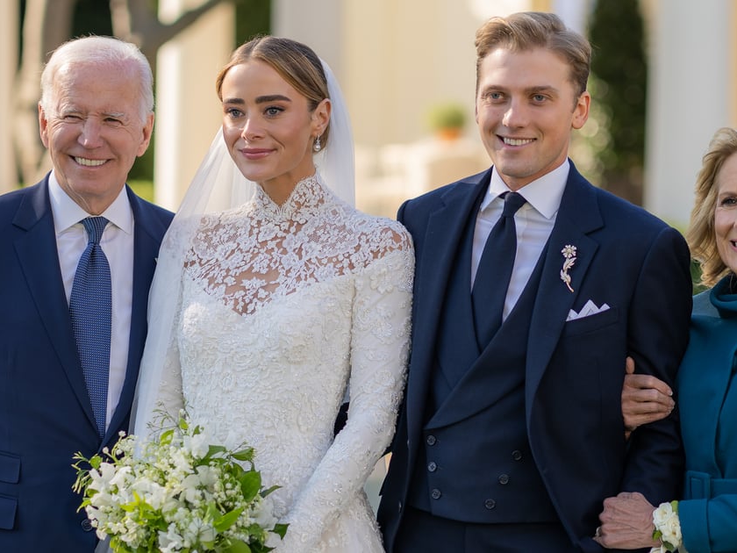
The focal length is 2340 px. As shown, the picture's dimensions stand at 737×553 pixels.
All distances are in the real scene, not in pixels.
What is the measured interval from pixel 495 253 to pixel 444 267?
16 centimetres

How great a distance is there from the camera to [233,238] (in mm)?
7620

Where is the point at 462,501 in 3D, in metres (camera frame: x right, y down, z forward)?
(0.27, 0.65, 6.75)

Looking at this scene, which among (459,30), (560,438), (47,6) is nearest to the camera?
(560,438)

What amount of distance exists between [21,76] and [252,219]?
1567cm

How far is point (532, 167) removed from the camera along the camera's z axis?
709 cm

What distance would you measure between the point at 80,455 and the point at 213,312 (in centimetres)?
65

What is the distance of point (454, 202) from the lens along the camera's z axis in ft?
24.3

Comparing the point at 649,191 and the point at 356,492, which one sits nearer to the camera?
the point at 356,492

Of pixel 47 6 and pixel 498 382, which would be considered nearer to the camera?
pixel 498 382

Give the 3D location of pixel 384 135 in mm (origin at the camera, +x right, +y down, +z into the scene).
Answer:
(227, -1967, 32749)

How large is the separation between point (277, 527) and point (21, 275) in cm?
115

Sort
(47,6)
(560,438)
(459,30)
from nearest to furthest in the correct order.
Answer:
(560,438) < (47,6) < (459,30)

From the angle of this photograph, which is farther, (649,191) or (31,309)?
(649,191)

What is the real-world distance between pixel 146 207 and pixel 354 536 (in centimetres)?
152

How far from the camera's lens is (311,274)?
7.29 meters

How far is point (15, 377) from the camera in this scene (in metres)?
6.97

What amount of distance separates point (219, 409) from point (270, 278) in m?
0.45

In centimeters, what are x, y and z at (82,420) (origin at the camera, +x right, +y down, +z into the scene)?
(-85, 43, 702)

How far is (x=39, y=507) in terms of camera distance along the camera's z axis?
272 inches

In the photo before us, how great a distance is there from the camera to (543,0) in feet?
95.5

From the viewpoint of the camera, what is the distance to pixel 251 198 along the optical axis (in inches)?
308

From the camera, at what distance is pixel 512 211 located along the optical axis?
7.17 meters
